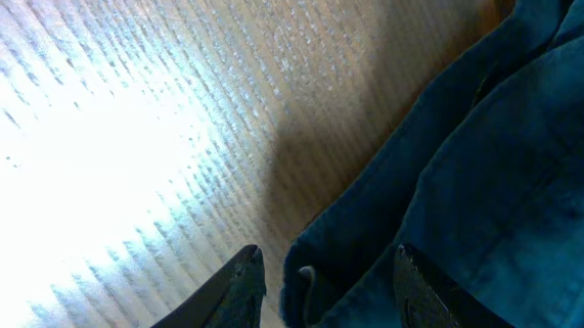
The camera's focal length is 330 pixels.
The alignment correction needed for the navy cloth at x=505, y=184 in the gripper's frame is 0.067 m right and 0.004 m up.
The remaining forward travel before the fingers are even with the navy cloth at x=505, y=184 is 0.034 m.
